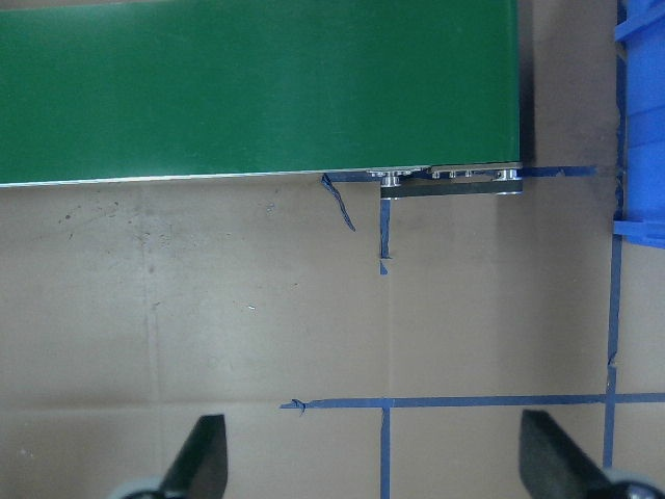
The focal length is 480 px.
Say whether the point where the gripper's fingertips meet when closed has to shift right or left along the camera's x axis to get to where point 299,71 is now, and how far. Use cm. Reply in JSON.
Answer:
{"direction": "left", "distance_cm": 4.2}

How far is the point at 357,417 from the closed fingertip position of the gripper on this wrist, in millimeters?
378

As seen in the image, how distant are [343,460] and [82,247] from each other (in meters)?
0.357

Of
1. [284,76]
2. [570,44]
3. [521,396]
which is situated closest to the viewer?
[284,76]

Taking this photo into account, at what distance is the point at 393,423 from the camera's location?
517 mm

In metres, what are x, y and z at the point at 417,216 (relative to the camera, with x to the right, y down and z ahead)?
(0.085, -0.034, 0.497)

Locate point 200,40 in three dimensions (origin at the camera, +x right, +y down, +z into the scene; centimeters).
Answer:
(-11.6, -18.1, 41.6)

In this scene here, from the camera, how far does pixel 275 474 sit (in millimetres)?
525

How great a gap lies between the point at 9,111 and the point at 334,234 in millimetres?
314

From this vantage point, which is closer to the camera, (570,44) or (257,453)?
(570,44)

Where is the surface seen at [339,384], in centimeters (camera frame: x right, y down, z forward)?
(0.5, 14.3, 51.5)

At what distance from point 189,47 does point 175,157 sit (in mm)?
95

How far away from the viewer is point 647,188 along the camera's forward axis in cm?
44.9

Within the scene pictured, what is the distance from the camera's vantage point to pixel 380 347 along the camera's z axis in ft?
1.674

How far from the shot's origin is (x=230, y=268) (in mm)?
505

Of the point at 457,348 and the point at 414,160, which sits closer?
the point at 414,160

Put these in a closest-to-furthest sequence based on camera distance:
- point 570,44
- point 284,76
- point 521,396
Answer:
point 284,76 → point 570,44 → point 521,396

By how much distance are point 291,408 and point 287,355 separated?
5.8cm

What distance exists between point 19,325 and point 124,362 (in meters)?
0.119

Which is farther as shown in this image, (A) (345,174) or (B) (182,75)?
(A) (345,174)

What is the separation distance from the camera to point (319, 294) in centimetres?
50.6

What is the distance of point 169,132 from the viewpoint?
42.2 cm

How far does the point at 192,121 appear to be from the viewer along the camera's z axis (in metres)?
0.421

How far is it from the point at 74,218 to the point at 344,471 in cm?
39.2

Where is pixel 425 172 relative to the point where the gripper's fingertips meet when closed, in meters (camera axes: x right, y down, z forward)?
(0.070, -0.127, 0.275)

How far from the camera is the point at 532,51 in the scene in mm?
479

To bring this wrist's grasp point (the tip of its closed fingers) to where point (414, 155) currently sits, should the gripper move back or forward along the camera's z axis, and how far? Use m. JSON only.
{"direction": "forward", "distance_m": 0.259}
